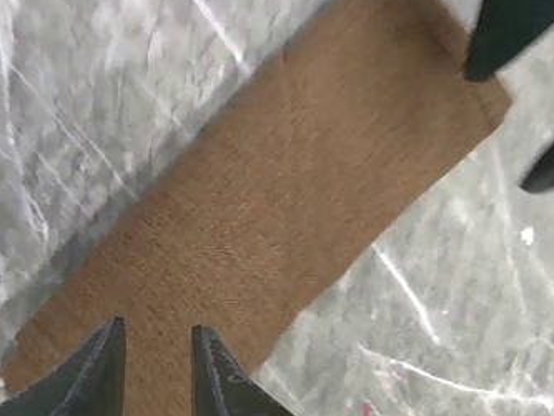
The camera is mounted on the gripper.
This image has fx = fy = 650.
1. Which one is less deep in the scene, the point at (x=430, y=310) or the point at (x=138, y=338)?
the point at (x=138, y=338)
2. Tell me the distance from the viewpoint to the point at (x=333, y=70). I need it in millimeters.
about 285 mm
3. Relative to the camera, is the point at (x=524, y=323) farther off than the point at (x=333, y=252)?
yep
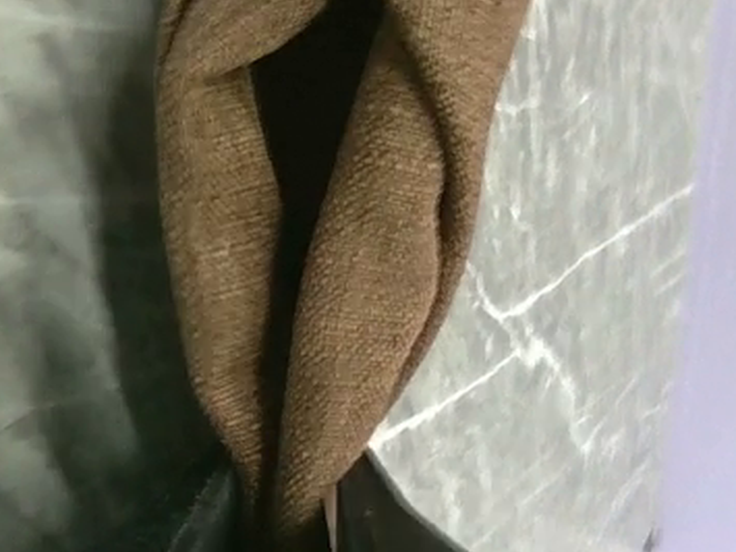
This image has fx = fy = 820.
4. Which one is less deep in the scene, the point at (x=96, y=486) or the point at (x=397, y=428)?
the point at (x=96, y=486)
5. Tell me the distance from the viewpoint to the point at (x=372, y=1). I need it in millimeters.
about 134 mm
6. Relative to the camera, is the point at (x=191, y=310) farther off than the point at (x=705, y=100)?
nope
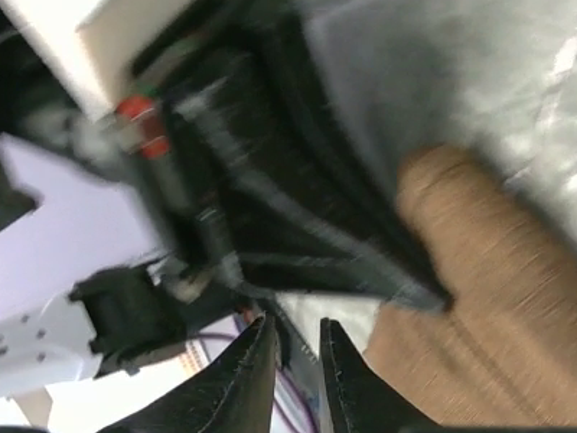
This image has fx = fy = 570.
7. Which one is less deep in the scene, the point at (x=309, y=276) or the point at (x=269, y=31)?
the point at (x=269, y=31)
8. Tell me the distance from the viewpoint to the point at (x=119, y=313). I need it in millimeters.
about 467 mm
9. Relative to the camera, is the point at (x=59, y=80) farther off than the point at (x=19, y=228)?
nope
